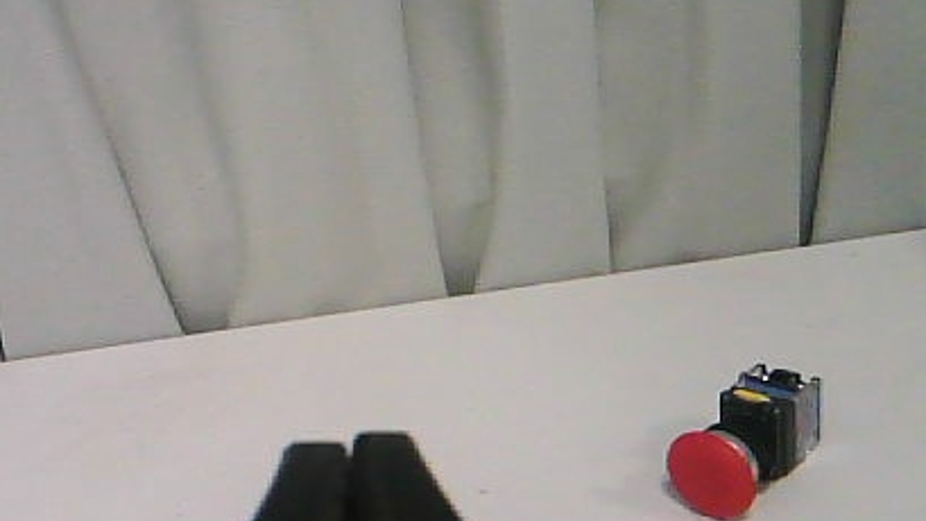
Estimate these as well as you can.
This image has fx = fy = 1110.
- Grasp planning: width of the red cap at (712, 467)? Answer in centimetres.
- 3.3 centimetres
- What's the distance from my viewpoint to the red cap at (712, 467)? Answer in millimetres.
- 435 millimetres
